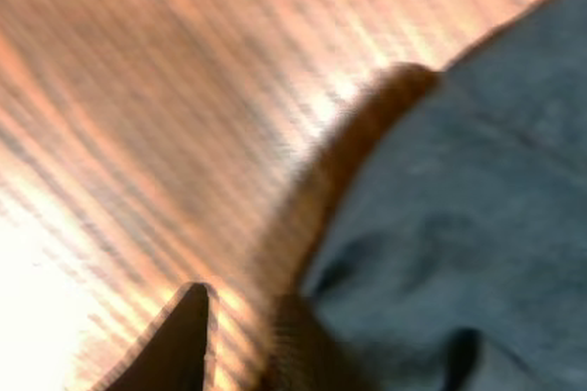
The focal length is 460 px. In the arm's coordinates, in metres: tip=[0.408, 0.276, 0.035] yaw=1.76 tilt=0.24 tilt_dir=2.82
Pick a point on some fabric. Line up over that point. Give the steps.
Fabric: at (500, 286)
Spot straight below the gripper: (226, 227)
Error right in the image ~ 0.090 m
Error up in the image ~ -0.023 m
Image right, in the arm's axes = (cos(yaw), sin(yaw)) = (cos(1.76), sin(1.76)) = (-0.188, 0.982)
Image up, in the arm's axes = (-sin(yaw), cos(yaw)) = (-0.982, -0.188)
Move = error right * image right + error up * image up = 0.090 * (-0.188, 0.982) + (-0.023) * (-0.982, -0.188) = (0.006, 0.093) m
New position = tip + move = (0.408, 0.276) + (0.006, 0.093) = (0.414, 0.369) m
Length of the move = sqrt(0.006**2 + 0.093**2) = 0.093 m
Lined up before moving (within 0.02 m)? 0.093 >= 0.02, so no
